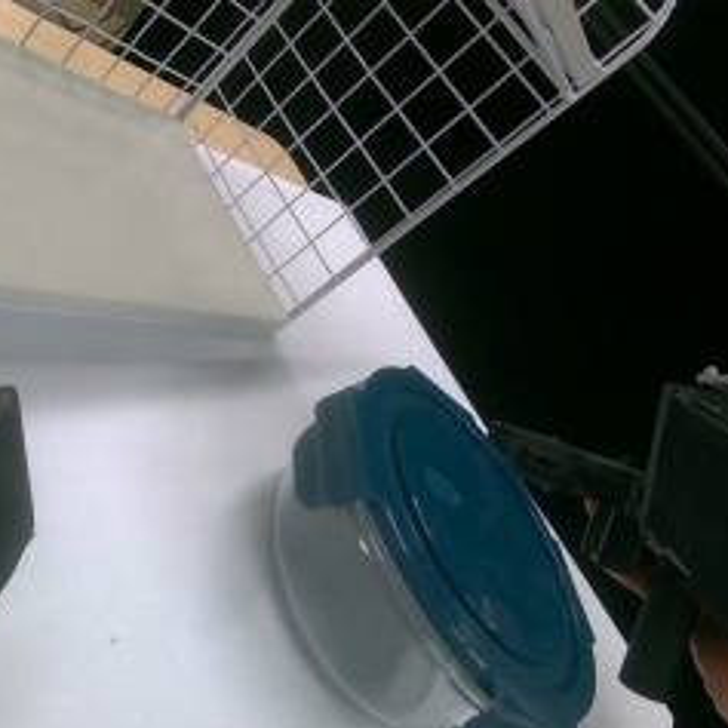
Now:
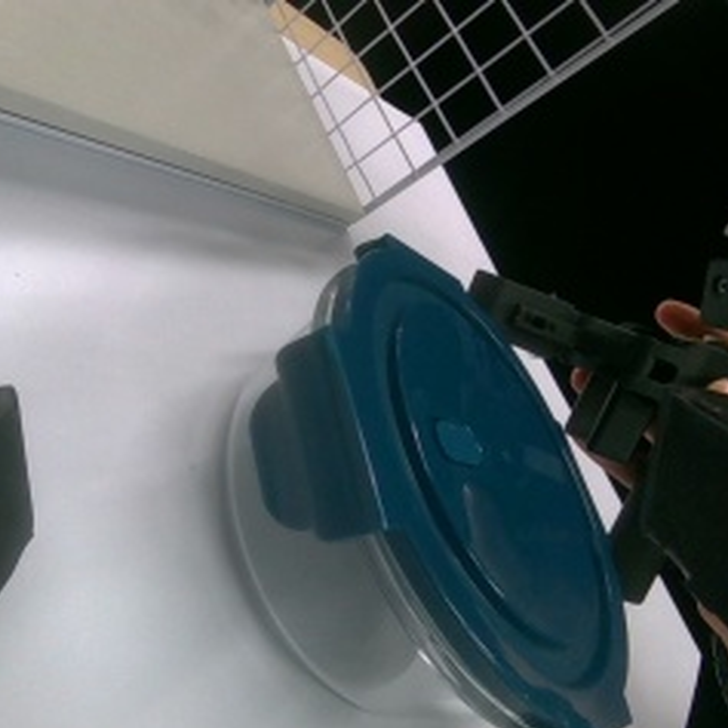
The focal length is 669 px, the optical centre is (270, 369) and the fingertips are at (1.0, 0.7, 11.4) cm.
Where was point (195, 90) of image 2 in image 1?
[103, 228]
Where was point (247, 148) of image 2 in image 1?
[161, 280]
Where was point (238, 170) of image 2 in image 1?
[152, 304]
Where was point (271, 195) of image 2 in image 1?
[189, 319]
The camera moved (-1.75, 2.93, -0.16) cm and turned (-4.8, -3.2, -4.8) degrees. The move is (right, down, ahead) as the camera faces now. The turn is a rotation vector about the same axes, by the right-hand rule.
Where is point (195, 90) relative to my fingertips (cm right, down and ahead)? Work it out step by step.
Match in image 1: (103, 228)
Lens distortion: small
Without the rotation = (103, 228) rotated by (4.8, 3.2, 4.8) degrees = (154, 158)
Shift in y = 158 − 90 = 68 px
Pixels from centre = 158 − 369 = -211 px
Depth = (focal length × move down − pixels from centre × move ahead) ÷ shift = (669 × 2.93 − (-211) × (-0.16)) ÷ 68 = (1960.17 − 33.76) ÷ 68 = 1926.41 ÷ 68 = 28.3 cm
Right of the camera = (x − centre x) × depth ÷ focal length = (195 − 270) × 28.3 ÷ 669 = -3.2 cm
Down from the camera = (y − centre y) × depth ÷ focal length = (90 − 369) × 28.3 ÷ 669 = -11.8 cm
From the fingertips = (right, down, depth) − fingertips = (-3.2, -11.8, 28.3) − (1.0, 0.7, 11.4) = (-4.2, -12.5, 16.9) cm
Between the fingers? no
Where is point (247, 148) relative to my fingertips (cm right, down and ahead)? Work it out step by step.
Match in image 1: (161, 280)
Lens distortion: small
Without the rotation = (161, 280) rotated by (4.8, 3.2, 4.8) degrees = (208, 216)
Shift in y = 216 − 148 = 68 px
Pixels from centre = 216 − 369 = -153 px
Depth = (focal length × move down − pixels from centre × move ahead) ÷ shift = (669 × 2.93 − (-153) × (-0.16)) ÷ 68 = (1960.17 − 24.48) ÷ 68 = 1935.69 ÷ 68 = 28.5 cm
Right of the camera = (x − centre x) × depth ÷ focal length = (247 − 270) × 28.5 ÷ 669 = -1.0 cm
Down from the camera = (y − centre y) × depth ÷ focal length = (148 − 369) × 28.5 ÷ 669 = -9.4 cm
From the fingertips = (right, down, depth) − fingertips = (-1.0, -9.4, 28.5) − (1.0, 0.7, 11.4) = (-2.0, -10.1, 17.1) cm
Between the fingers? no
